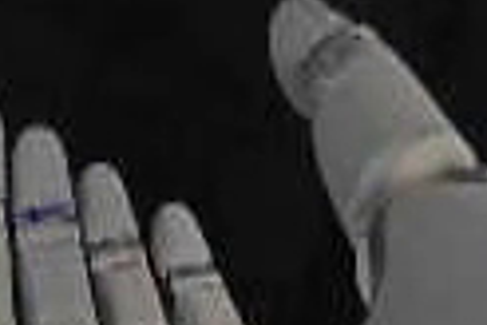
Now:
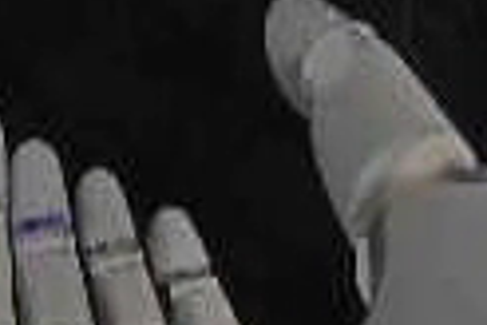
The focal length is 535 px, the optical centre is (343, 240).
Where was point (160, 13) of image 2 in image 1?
out of view
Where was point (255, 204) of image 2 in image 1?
[190, 170]
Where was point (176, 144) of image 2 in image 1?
[107, 108]
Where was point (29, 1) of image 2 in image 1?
out of view
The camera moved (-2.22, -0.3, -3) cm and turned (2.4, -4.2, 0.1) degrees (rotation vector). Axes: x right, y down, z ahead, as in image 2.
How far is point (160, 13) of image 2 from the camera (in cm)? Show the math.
Match in image 1: out of view, so can't triangulate
Depth by eye ~ 58.8 cm
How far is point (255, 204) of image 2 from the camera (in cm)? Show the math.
Match in image 1: (190, 170)
Lens distortion: too large to triangulate
Depth by eye ~ 58.8 cm
